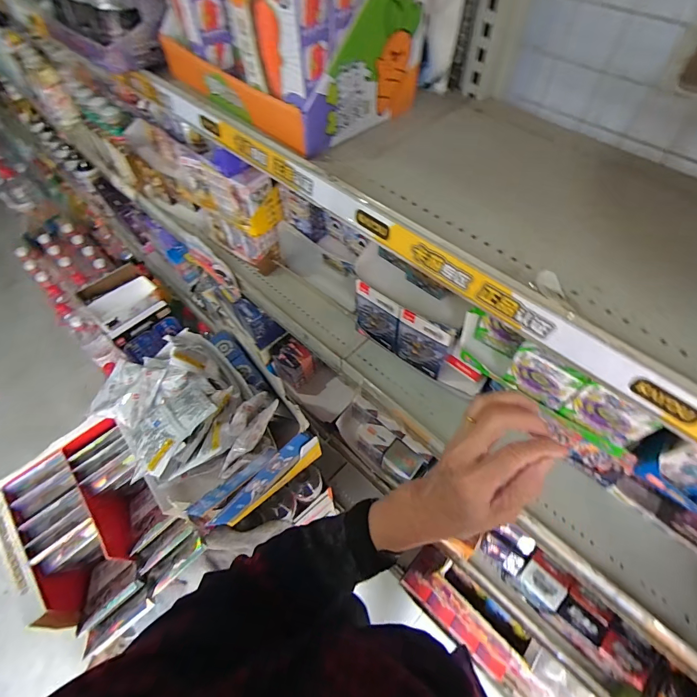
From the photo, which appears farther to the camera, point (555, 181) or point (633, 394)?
point (555, 181)

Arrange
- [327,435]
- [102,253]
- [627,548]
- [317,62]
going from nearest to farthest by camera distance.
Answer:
[317,62] < [627,548] < [327,435] < [102,253]

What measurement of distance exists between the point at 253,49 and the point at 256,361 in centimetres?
45.9

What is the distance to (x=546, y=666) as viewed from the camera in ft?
2.737

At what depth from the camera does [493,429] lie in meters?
0.269

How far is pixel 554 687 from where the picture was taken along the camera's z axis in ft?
2.691

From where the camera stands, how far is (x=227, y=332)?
0.735 m

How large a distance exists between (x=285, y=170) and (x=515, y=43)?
329 mm

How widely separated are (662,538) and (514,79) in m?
0.680

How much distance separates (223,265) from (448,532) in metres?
0.738

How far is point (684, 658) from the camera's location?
1.607 ft

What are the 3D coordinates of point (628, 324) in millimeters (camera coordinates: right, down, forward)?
(224, -19, 306)

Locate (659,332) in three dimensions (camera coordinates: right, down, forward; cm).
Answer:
(24.4, -1.3, 30.0)

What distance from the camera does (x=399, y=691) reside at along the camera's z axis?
0.836 feet

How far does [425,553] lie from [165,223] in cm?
115.7

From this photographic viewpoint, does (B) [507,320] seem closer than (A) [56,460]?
Yes

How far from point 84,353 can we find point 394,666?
1573mm

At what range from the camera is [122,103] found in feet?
2.643

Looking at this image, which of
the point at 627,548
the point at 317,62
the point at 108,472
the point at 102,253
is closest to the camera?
the point at 317,62

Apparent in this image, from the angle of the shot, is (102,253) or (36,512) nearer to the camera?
(36,512)

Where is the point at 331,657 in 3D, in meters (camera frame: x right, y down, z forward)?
(-0.011, 0.202, 0.249)

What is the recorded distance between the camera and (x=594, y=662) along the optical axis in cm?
65.8

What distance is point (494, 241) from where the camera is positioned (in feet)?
1.185
